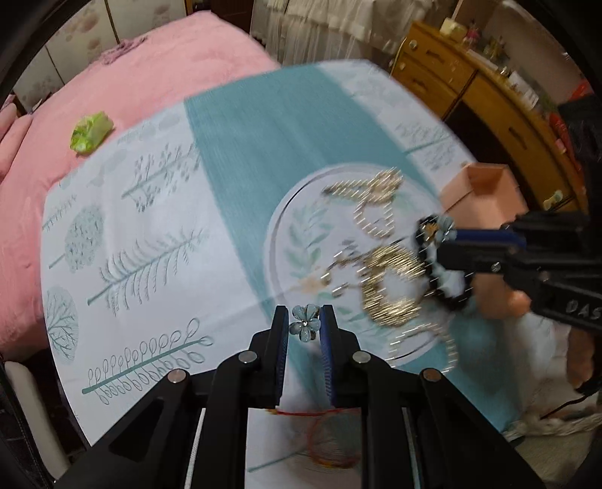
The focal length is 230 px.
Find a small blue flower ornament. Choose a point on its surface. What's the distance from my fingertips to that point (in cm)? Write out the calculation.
Where the fingertips would meet: pixel (299, 315), depth ≈ 13.1 cm
Small blue flower ornament: pixel (306, 328), depth ≈ 13.5 cm
Ahead = object depth − fingertip depth = 13.5 − 13.1 = 0.4 cm
Right of the fingertips ≈ 0.4 cm
Down from the fingertips ≈ 0.9 cm
Straight-line distance = √(ahead² + right² + down²) = √(0.4² + 0.4² + 0.9²) = 1.1 cm
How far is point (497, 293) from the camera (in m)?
0.166
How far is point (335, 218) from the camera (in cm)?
21.3
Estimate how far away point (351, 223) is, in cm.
21.3
